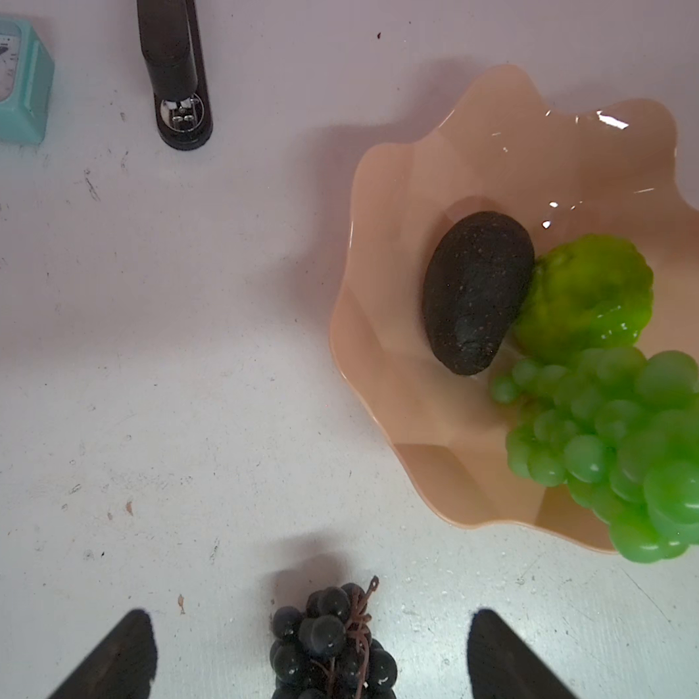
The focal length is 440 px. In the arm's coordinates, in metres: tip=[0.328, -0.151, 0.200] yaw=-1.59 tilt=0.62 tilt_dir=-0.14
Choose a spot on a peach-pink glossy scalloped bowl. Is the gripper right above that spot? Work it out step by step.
Peach-pink glossy scalloped bowl: pixel (576, 173)
Where the gripper would land: (280, 523)
Error right in the picture ≈ 0.188 m
Error up in the picture ≈ 0.206 m
Picture right, in the arm's axes = (cos(yaw), sin(yaw)) = (cos(-1.59), sin(-1.59)) = (-0.019, -1.000)
Picture up, in the arm's axes = (-sin(yaw), cos(yaw)) = (1.000, -0.019)
Move = error right * picture right + error up * picture up = 0.188 * (-0.019, -1.000) + 0.206 * (1.000, -0.019) = (0.202, -0.192) m
Target = tip + move = (0.328, -0.151) + (0.202, -0.192) = (0.530, -0.343) m
Length of the move = sqrt(0.202^2 + (-0.192)^2) = 0.279 m
Lined up (within 0.02 m)? 0.279 >= 0.02, so no
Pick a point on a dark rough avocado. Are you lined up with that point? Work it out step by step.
Dark rough avocado: pixel (479, 272)
Where the gripper would land: (280, 523)
Error right in the picture ≈ 0.107 m
Error up in the picture ≈ 0.132 m
Picture right, in the arm's axes = (cos(yaw), sin(yaw)) = (cos(-1.59), sin(-1.59)) = (-0.019, -1.000)
Picture up, in the arm's axes = (-sin(yaw), cos(yaw)) = (1.000, -0.019)
Move = error right * picture right + error up * picture up = 0.107 * (-0.019, -1.000) + 0.132 * (1.000, -0.019) = (0.130, -0.110) m
Target = tip + move = (0.328, -0.151) + (0.130, -0.110) = (0.458, -0.261) m
Length of the move = sqrt(0.130^2 + (-0.110)^2) = 0.170 m
Lined up (within 0.02 m)? 0.170 >= 0.02, so no
